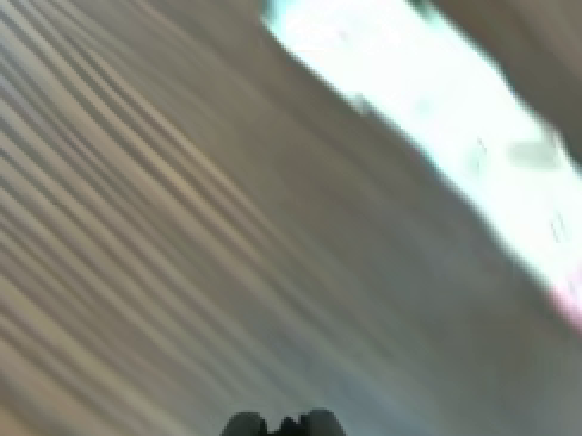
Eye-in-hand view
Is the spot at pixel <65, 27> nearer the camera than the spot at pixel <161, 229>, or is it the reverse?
the spot at pixel <65, 27>
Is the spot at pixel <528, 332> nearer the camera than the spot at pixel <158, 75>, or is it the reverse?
the spot at pixel <158, 75>
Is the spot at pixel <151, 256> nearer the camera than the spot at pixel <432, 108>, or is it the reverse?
the spot at pixel <432, 108>
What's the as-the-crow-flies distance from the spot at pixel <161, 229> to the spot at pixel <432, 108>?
3.9 in
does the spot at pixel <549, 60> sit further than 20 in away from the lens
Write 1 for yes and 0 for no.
0
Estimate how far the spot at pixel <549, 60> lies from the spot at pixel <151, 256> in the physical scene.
5.6 in
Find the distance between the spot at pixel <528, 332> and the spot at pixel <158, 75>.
6.4 in
